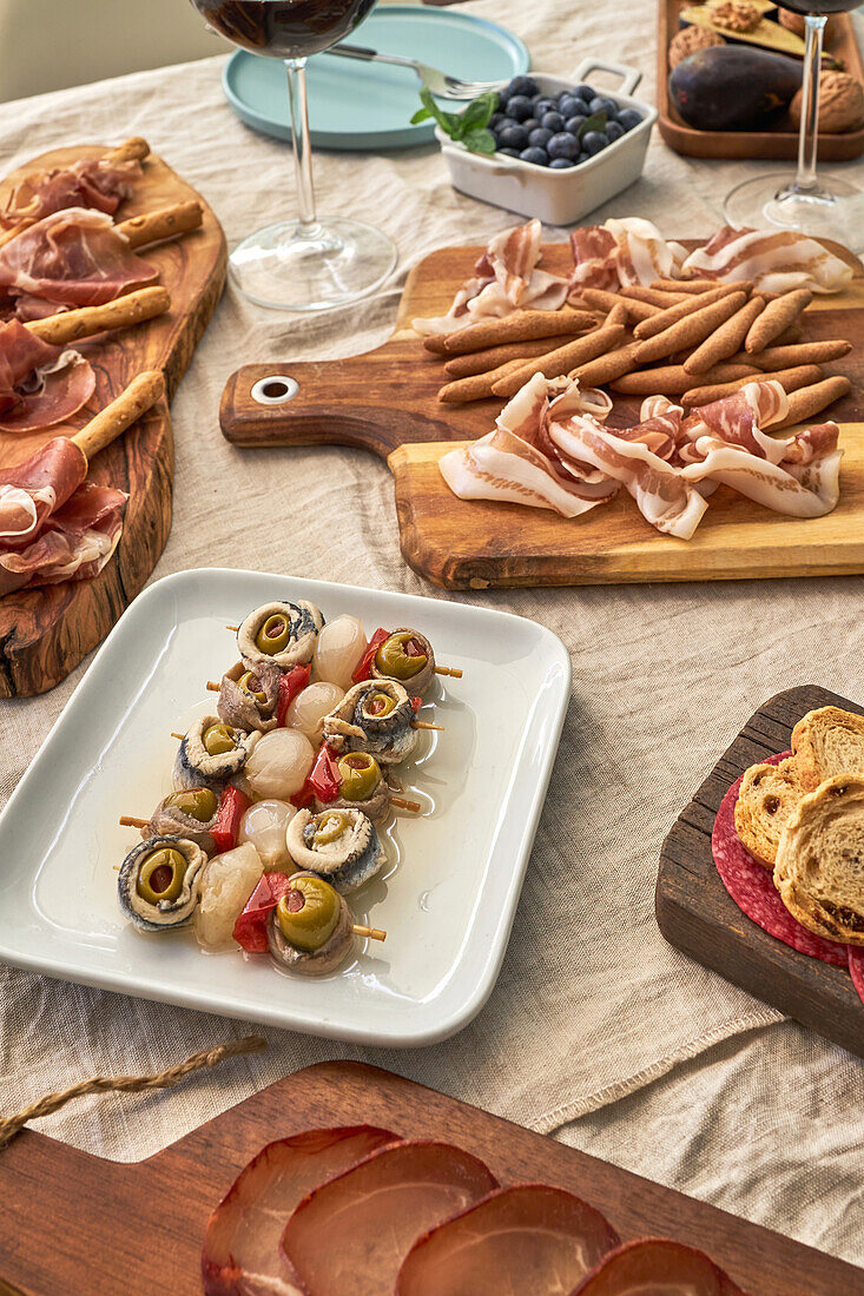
Depth check: which is nearer the camera, the salami slice near x=760, y=884 or the white square bowl near x=556, y=183? Format: JSON
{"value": "salami slice"}
Which of these two is further from the camera: the wooden serving tray near x=723, y=918, the silver fork? Format: JSON
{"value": "silver fork"}
What's the 3D distance the wooden serving tray near x=723, y=918 to the silver fork near x=423, y=73? I need it in mm. Format: JSON
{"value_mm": 596}
Estimate how far the surface at x=505, y=1105 lies from the white square bowl near x=556, y=183 in the physical scene. I need it in mm. Format: JSON
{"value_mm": 517}
I need to know if the breadstick near x=518, y=329 is closer than 500 millimetres to the camera. Format: JSON
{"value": false}
